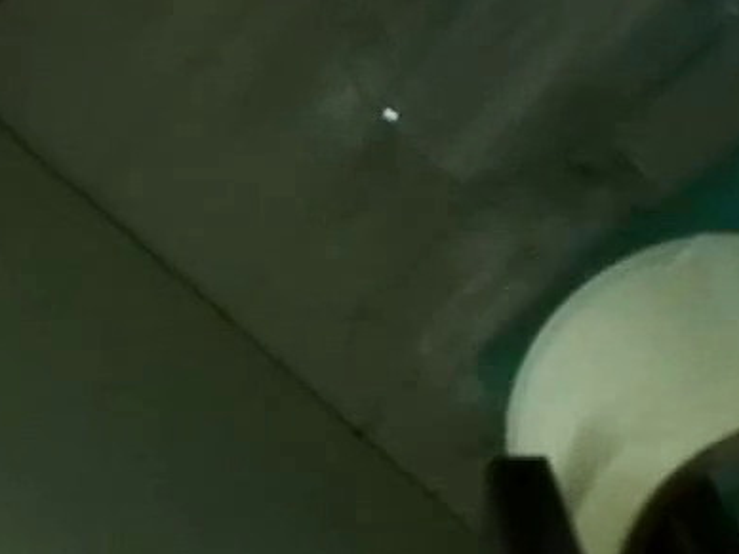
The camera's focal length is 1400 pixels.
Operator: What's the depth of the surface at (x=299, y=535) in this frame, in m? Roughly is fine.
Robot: around 0.51 m
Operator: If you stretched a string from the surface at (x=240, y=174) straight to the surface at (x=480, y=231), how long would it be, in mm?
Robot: around 102 mm
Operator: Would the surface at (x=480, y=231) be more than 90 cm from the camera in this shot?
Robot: nope
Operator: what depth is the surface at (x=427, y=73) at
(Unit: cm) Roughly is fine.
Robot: around 39 cm
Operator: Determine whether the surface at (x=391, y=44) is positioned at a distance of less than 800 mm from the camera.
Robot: yep
